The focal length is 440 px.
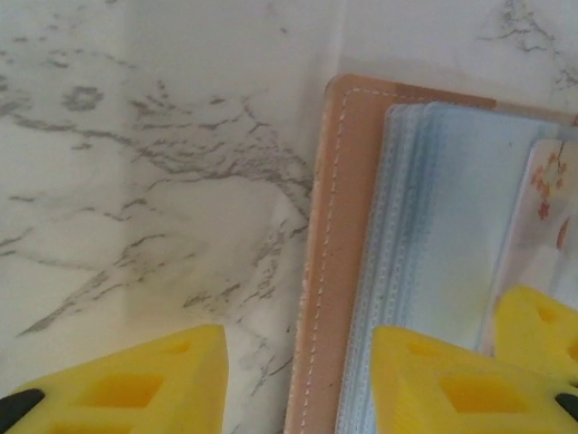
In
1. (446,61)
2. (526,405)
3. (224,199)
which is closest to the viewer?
(526,405)

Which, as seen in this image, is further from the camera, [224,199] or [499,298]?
[499,298]

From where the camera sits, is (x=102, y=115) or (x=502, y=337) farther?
(x=502, y=337)

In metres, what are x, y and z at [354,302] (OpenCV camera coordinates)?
(0.016, 0.021, 0.105)

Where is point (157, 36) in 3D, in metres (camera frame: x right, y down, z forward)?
(-0.022, -0.031, 0.074)

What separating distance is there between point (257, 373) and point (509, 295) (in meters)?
0.072

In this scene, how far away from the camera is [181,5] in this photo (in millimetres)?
74

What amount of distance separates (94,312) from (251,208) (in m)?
0.036

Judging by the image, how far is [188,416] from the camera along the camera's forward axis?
66mm

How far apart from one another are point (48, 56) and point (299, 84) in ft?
0.149

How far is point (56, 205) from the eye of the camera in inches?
2.87

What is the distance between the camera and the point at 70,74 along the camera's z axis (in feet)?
0.225

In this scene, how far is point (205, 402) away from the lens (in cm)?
7.7

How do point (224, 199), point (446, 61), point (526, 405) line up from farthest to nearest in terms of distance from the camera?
point (446, 61) → point (224, 199) → point (526, 405)

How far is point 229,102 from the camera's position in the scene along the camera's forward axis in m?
0.083

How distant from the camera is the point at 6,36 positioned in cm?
6.3

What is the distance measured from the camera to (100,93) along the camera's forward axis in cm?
7.2

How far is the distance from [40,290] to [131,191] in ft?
0.075

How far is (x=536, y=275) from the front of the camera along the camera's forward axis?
5.35 inches

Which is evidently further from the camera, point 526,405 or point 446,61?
point 446,61

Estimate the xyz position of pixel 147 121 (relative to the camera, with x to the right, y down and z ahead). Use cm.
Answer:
(-2.5, -1.7, 7.7)
